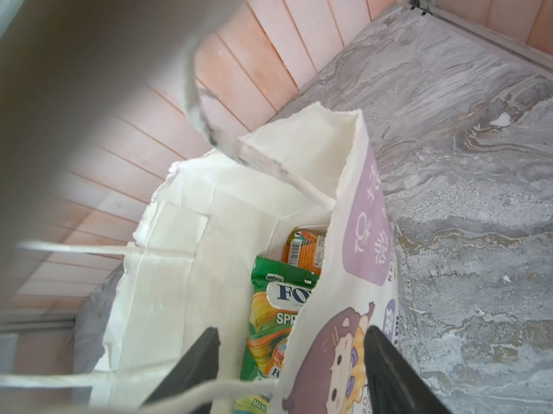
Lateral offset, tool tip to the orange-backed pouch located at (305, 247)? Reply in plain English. The left/right gap between the gripper fingers and the orange-backed pouch located at (305, 247) measures 1.4 cm to the right.
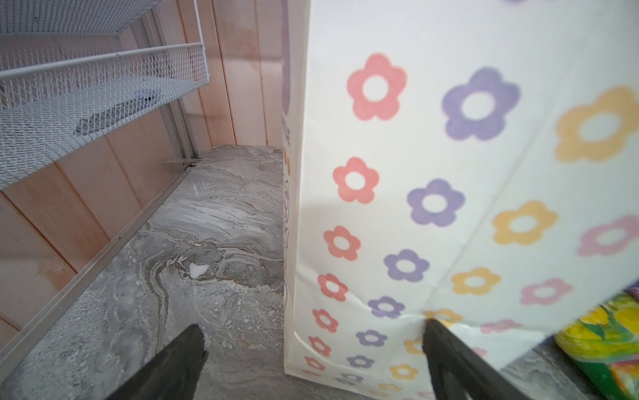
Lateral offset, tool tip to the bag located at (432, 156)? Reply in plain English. The left/right gap between the gripper fingers and the bag located at (432, 156) measures 3.2 cm to the right.
